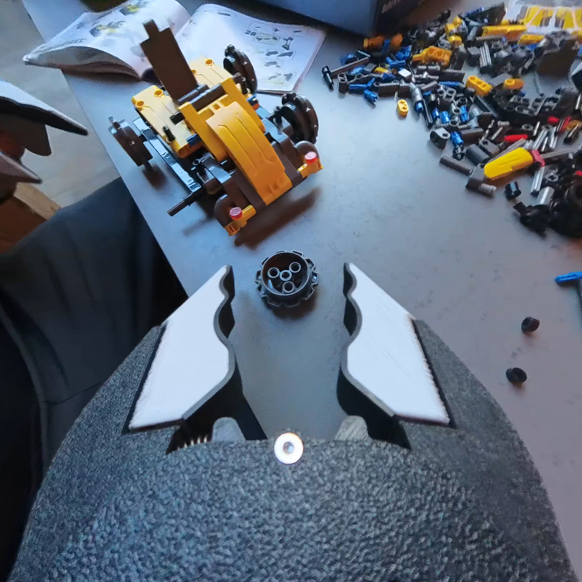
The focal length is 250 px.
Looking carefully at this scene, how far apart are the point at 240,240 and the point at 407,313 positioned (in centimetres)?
12.6

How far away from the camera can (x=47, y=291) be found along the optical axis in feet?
0.917

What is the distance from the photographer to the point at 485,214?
16.9cm

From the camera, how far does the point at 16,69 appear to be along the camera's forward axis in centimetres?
177.1

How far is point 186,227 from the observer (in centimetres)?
18.9

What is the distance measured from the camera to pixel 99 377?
249 millimetres

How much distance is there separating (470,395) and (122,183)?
47.6cm

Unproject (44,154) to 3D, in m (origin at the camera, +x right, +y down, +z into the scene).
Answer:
(-0.255, -0.141, 0.254)

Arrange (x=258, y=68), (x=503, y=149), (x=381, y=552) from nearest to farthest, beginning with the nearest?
(x=381, y=552)
(x=503, y=149)
(x=258, y=68)

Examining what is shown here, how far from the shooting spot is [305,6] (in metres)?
0.272

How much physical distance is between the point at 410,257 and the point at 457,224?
0.141ft

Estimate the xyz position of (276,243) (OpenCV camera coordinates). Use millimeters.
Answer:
(-11, -35, 176)

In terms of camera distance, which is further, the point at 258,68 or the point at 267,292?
the point at 258,68

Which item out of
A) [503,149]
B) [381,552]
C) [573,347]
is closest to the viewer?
[381,552]

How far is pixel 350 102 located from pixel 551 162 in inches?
6.49

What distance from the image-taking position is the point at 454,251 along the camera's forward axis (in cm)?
16.0

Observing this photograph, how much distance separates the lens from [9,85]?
20.9 cm

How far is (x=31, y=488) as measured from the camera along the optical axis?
18.5 centimetres

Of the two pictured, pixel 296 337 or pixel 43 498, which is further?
pixel 296 337

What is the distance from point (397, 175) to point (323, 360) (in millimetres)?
152

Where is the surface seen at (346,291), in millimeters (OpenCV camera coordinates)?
(29, 0, 129)

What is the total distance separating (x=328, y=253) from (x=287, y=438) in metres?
0.129

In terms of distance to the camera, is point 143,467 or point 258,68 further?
point 258,68
